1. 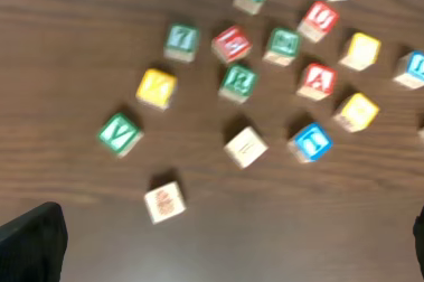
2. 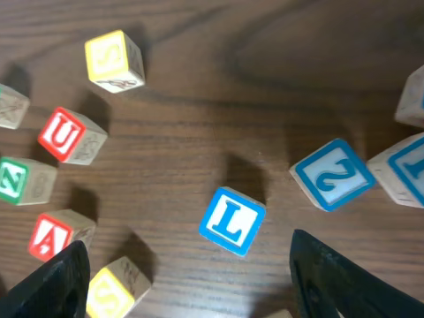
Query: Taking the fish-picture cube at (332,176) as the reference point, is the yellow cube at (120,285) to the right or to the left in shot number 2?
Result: left
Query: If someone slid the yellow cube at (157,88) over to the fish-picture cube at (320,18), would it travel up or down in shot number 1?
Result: up
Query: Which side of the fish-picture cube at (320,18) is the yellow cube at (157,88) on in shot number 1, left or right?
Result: left
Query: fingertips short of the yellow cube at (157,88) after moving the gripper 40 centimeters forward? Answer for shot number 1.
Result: no
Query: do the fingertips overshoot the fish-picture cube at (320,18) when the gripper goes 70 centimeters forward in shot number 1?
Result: yes
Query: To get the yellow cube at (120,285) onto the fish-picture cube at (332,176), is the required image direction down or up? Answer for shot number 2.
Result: up
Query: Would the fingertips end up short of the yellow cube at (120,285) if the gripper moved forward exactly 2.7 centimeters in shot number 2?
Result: yes
